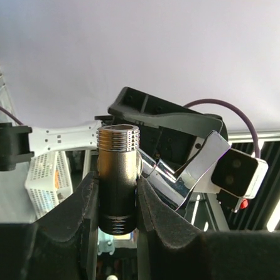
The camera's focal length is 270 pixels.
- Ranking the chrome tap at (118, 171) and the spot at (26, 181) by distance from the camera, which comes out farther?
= spot at (26, 181)
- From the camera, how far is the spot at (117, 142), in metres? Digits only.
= 0.12
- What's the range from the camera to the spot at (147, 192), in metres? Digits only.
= 0.11
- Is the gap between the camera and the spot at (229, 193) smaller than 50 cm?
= yes
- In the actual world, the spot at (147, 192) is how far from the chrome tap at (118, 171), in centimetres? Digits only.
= 2
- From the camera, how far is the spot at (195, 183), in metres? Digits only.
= 0.27
